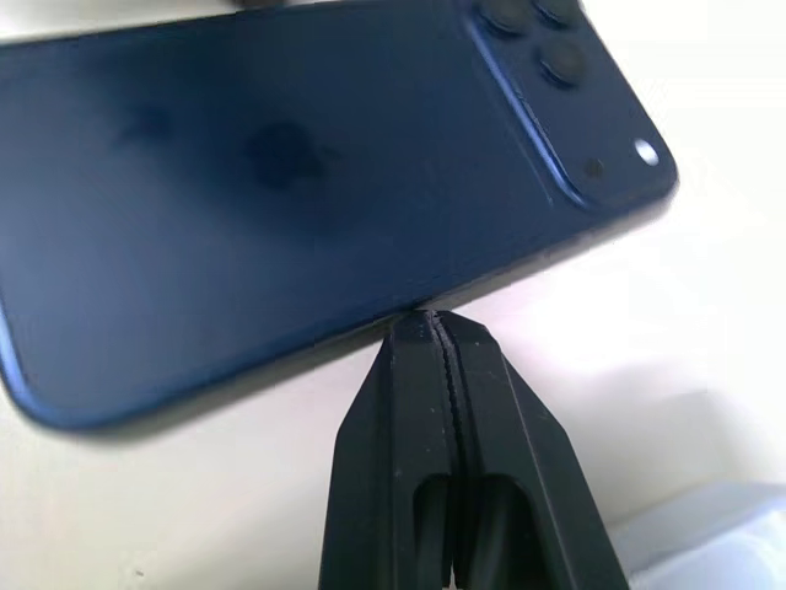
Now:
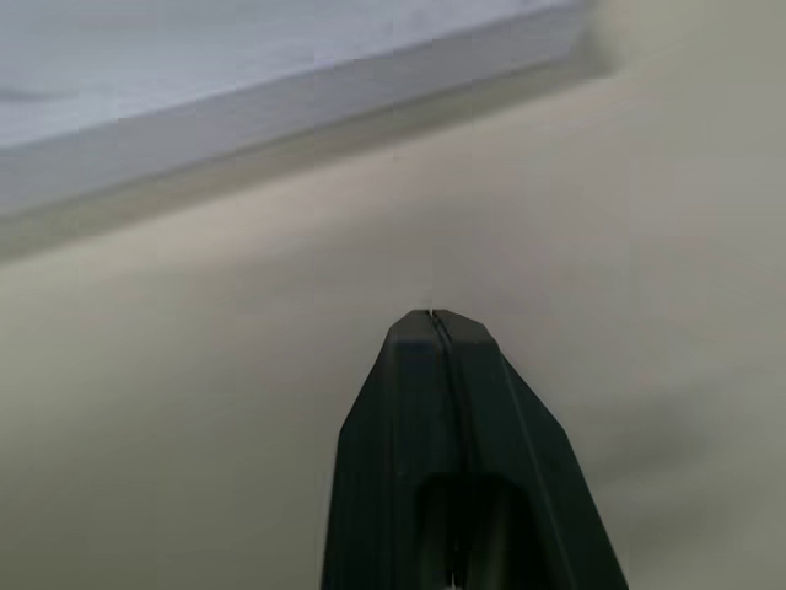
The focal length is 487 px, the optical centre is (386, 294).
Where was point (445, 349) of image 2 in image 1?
on the gripper
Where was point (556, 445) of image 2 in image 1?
on the gripper
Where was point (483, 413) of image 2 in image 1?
on the gripper
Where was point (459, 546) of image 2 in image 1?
on the gripper
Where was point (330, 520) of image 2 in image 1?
on the gripper
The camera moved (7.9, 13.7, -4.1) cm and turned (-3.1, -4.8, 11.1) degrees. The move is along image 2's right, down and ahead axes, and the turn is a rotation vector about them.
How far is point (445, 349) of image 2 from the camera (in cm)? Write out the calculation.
Same point in image 1: it moves with the camera, so can't triangulate
Depth by eye ≈ 7.2 cm
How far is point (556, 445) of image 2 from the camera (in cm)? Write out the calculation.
Same point in image 1: it moves with the camera, so can't triangulate
Depth by eye ≈ 6.2 cm
